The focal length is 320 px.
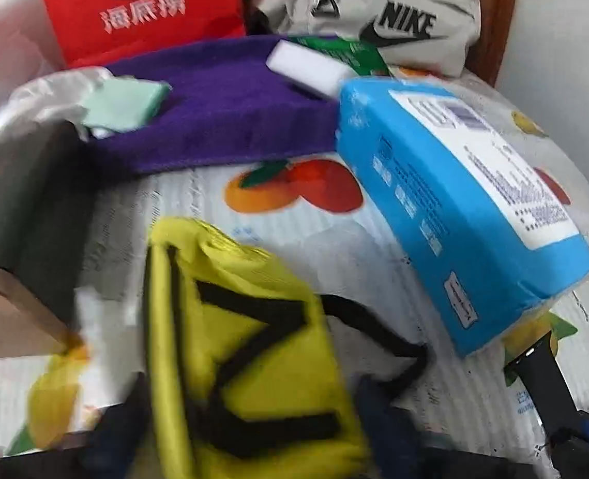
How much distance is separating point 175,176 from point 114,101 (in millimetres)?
107

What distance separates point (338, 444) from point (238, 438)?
0.032 metres

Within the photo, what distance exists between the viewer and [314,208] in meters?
0.184

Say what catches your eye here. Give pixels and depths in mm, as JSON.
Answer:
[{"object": "yellow pouch", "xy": [244, 375], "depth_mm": 94}]

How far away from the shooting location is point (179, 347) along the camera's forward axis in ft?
0.274

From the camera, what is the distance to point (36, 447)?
83 millimetres

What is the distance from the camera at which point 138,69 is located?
0.972 feet

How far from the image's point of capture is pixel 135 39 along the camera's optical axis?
289 mm

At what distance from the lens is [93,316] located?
13.1 centimetres

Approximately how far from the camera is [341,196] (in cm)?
19.2

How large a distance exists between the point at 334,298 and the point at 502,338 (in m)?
0.096

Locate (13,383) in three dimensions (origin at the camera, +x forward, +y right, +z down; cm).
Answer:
(10.0, -14.1, 6.7)

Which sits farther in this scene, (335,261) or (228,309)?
(335,261)

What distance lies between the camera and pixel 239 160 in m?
0.202

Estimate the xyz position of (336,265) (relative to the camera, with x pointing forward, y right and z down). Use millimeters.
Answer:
(159, 21, 13)

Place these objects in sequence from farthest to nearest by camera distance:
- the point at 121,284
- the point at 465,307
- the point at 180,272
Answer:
1. the point at 121,284
2. the point at 465,307
3. the point at 180,272

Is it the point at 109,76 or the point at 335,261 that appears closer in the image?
the point at 335,261

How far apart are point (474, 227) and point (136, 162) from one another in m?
0.190
